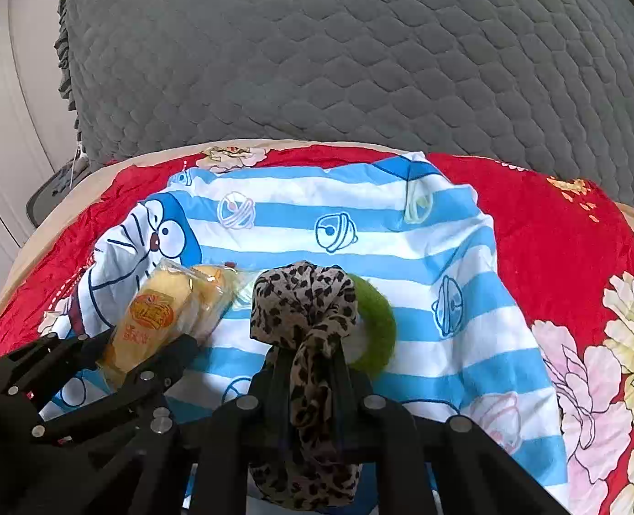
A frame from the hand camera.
Q: Could you figure out which of the leopard-print scrunchie @ (306, 304) and the large grey quilted pillow @ (360, 49) is farther away?
A: The large grey quilted pillow
Q: How far is the packet @ (159, 318) from me, looking through this camera?
A: 139 millimetres
Q: The leopard-print scrunchie @ (306, 304) to the large grey quilted pillow @ (360, 49), how far?
A: 393 millimetres
Q: What's the camera depth reading for the spot at (308, 149)?
A: 356 millimetres
Q: what's the real distance the spot at (419, 316) to the packet @ (159, 318)
A: 162 millimetres
